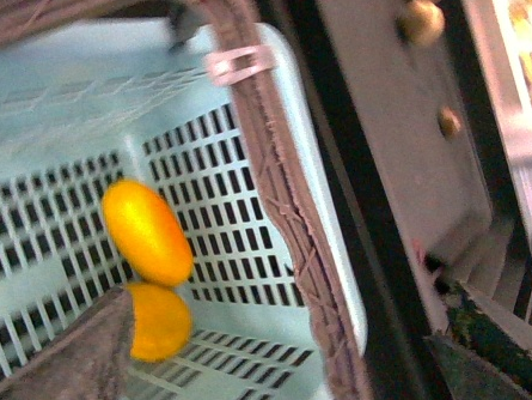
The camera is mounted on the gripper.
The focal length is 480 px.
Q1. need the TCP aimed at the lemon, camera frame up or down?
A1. down

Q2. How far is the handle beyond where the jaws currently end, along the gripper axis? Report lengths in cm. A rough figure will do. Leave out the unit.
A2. 9

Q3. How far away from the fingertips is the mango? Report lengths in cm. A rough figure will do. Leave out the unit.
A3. 33

